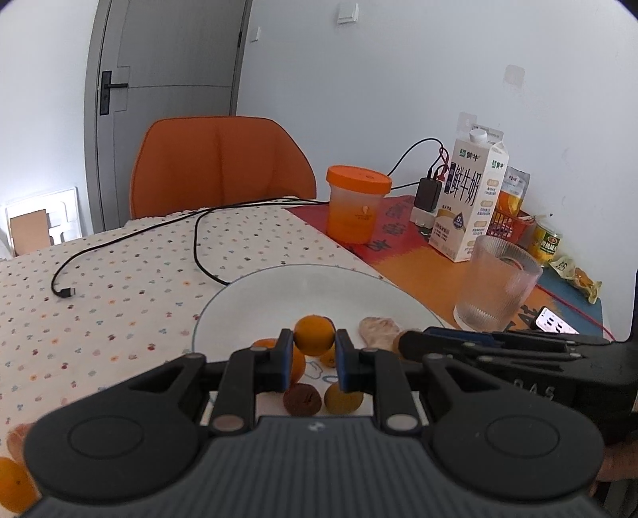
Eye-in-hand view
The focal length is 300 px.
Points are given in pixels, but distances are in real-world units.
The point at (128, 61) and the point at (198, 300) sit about 153 centimeters from each other.
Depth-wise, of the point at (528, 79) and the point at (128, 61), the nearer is the point at (528, 79).
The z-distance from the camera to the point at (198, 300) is 29 centimeters.
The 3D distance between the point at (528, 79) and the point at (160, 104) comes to 161 centimeters.
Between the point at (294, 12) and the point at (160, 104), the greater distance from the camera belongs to the point at (160, 104).
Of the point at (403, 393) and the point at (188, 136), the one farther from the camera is the point at (188, 136).
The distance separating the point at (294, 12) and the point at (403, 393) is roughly 153 centimeters.
